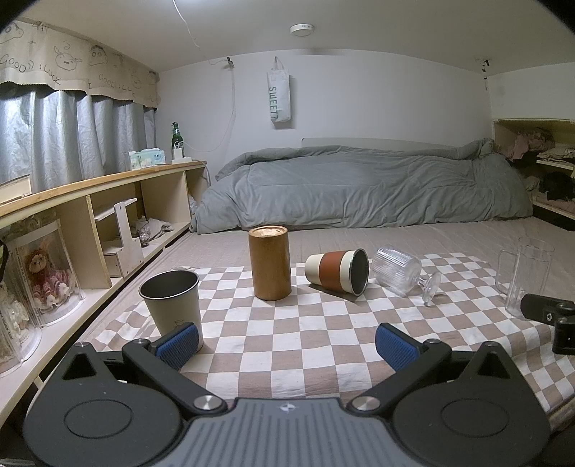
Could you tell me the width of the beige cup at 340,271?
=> 7 cm
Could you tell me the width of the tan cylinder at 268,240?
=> 7 cm
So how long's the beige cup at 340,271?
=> 12 cm
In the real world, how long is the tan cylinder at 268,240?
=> 13 cm
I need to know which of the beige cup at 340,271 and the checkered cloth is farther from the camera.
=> the beige cup
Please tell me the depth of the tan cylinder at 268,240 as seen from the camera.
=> 44 cm
